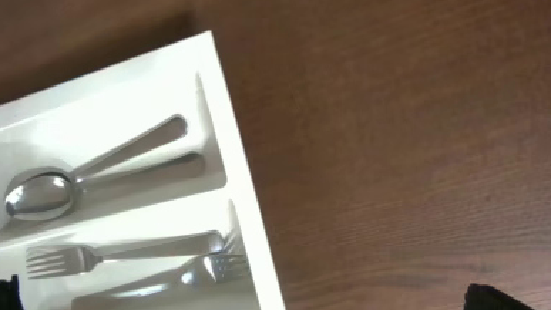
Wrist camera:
**Depth reading at the spot at pixel <2, 140> in centimeters? Reply in plain English.**
The distance from the camera to the spot at pixel <2, 140> is 40.5 centimeters.

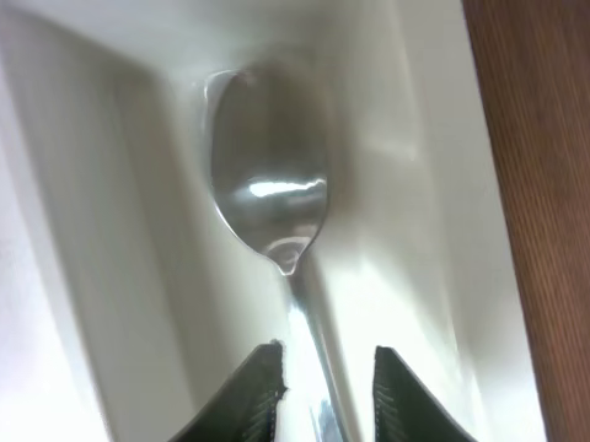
**Depth reading at the spot at pixel <498, 92> in centimeters? Reply in plain English.**
The distance from the camera to the spot at pixel <498, 92> is 16.9 centimeters.

